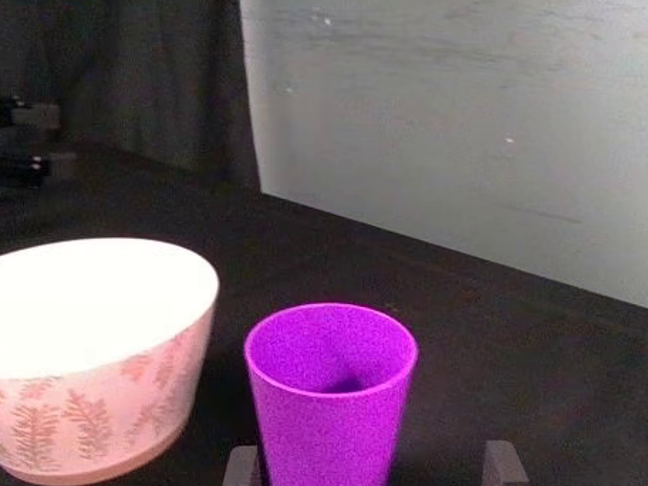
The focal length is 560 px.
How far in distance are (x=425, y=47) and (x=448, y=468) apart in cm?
64.3

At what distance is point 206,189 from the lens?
2.154 feet

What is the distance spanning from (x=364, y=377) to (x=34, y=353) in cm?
18.6

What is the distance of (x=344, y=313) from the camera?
240mm

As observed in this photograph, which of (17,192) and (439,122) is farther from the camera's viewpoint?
(439,122)

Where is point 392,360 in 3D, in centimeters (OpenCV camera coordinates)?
(2.8, 4.8, 22.8)

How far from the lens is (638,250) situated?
2.217 feet

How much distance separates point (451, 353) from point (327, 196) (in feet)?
2.140

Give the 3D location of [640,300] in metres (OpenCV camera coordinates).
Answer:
(0.397, 0.072, 0.691)

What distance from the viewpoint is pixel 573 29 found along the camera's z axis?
2.141 ft

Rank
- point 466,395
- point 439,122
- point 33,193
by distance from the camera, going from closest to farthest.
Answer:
point 466,395 < point 33,193 < point 439,122

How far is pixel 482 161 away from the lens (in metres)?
0.776

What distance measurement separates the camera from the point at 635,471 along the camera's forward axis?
10.52 inches

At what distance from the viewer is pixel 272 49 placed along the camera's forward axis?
38.11 inches

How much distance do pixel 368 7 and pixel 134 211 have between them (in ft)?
1.534

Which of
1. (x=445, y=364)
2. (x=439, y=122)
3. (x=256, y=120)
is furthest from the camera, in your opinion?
(x=256, y=120)

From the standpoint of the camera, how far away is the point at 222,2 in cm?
88.8

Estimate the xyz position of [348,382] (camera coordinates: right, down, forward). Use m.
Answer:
(0.011, 0.063, 0.251)

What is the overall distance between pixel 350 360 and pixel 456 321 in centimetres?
16.6

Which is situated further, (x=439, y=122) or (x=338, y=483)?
(x=439, y=122)

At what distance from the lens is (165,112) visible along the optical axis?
967mm

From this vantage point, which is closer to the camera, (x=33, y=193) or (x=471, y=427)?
(x=471, y=427)

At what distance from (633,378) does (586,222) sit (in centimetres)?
42.0
